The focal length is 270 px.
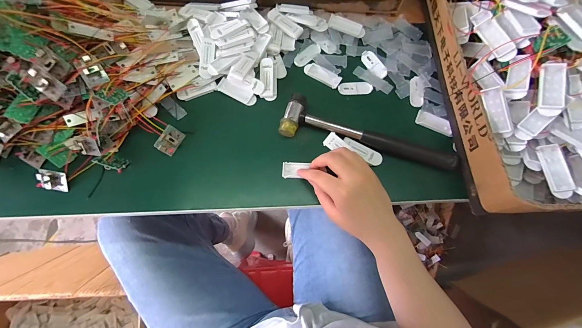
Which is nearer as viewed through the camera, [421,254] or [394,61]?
[394,61]

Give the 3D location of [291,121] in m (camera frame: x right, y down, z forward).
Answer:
(0.000, -0.058, 0.361)

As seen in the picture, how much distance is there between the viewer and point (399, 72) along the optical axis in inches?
15.82

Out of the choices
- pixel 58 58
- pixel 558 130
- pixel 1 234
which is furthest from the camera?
pixel 1 234

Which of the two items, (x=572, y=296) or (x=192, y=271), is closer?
(x=192, y=271)

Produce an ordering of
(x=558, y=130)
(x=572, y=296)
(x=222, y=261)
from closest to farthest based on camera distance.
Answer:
1. (x=558, y=130)
2. (x=222, y=261)
3. (x=572, y=296)

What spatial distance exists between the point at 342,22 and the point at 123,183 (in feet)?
1.277

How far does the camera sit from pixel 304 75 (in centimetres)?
40.3

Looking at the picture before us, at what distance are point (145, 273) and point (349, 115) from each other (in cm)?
43.0

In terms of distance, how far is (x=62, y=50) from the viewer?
329 millimetres

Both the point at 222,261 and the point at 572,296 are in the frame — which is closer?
the point at 222,261

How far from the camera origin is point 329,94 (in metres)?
0.395

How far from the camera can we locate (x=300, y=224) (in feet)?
1.589

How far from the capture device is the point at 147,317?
0.458 metres

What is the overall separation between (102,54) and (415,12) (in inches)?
18.53

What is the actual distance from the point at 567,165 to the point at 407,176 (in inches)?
6.24

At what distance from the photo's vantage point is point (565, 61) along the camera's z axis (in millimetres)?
284

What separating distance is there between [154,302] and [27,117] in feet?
1.084

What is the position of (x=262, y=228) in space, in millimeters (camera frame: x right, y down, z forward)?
(-107, 245, 1021)

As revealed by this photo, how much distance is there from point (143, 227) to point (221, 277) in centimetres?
17.3

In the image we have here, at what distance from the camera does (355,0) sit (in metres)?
0.408

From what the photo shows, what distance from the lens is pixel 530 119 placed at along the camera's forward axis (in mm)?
287

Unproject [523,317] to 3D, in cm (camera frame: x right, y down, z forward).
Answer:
(85.5, 56.5, 98.8)
